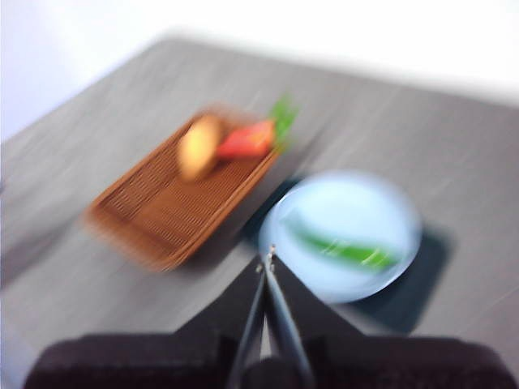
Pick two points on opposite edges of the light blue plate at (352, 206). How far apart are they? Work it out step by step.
Real size: about 19.4 cm
Edges: (291, 190), (398, 275)
Apparent size = sqrt((398 - 291)^2 + (275 - 190)^2) = 137 px
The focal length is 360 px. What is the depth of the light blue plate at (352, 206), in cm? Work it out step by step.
Distance from the camera = focal length * real size / apparent size = 360 * 19.4 / 137 = 51.0 cm
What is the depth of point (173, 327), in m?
0.47
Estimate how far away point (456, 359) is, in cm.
5.4
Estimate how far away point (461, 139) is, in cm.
62.7
